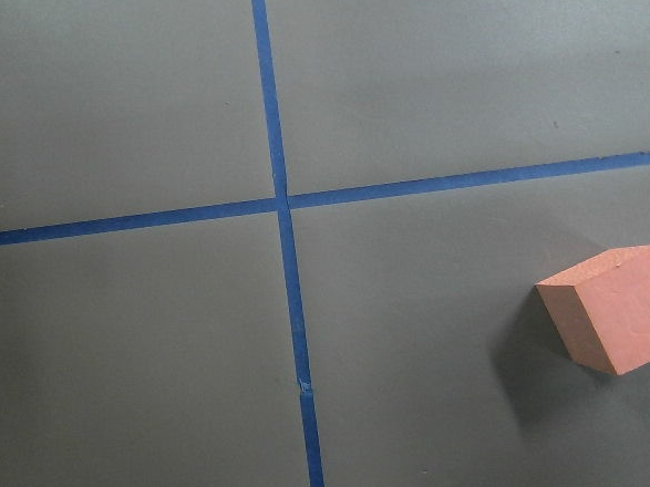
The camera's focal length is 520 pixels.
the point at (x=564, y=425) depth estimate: 14.3 inches
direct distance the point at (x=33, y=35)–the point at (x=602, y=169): 16.9 inches
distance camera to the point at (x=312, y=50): 15.1 inches
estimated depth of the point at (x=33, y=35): 15.1 inches
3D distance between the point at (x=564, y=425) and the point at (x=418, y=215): 7.2 inches
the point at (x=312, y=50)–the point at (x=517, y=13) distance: 6.1 inches
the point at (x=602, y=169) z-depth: 14.9 inches
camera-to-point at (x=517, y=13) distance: 15.2 inches
